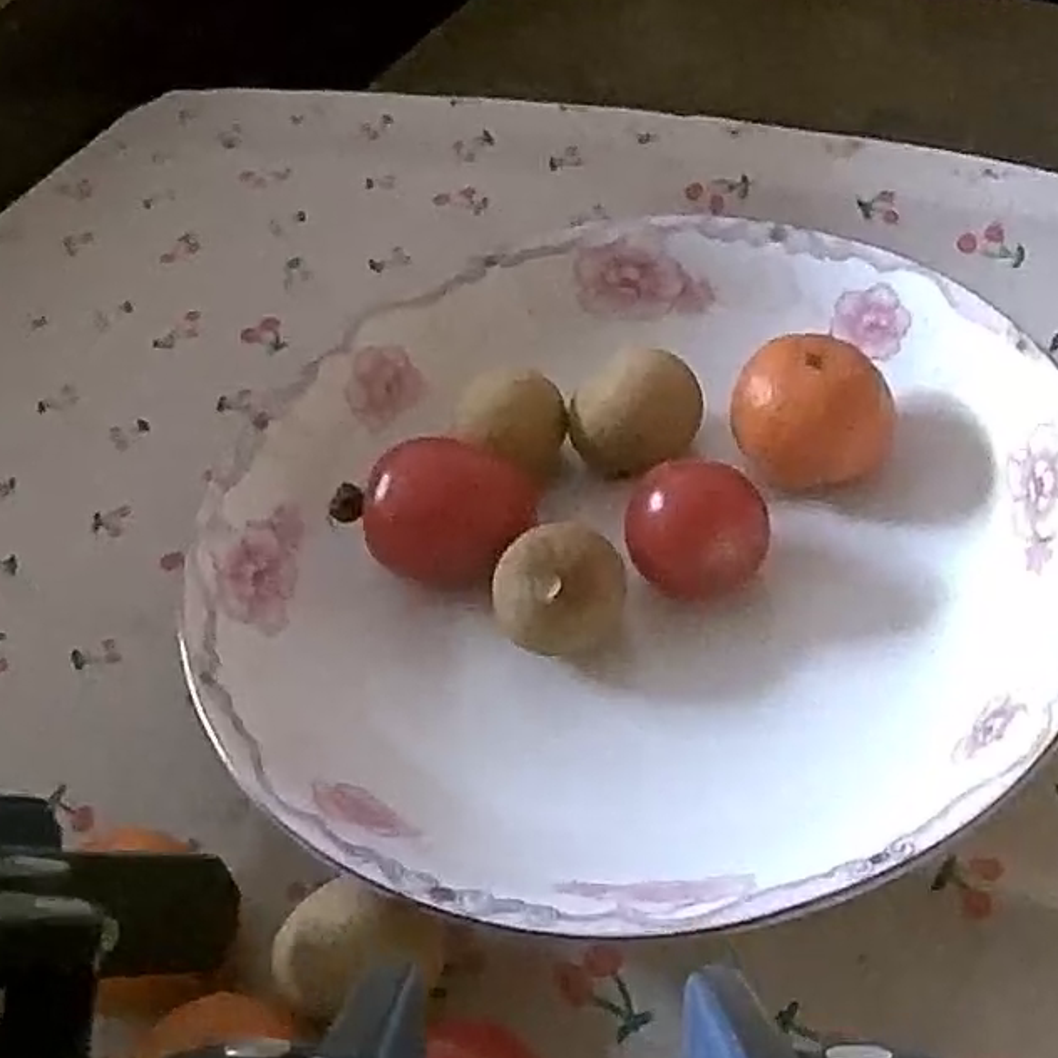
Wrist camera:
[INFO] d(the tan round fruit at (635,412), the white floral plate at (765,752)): 8.0 centimeters
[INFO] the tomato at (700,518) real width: 2.8 centimeters
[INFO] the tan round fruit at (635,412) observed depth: 26.2 centimeters
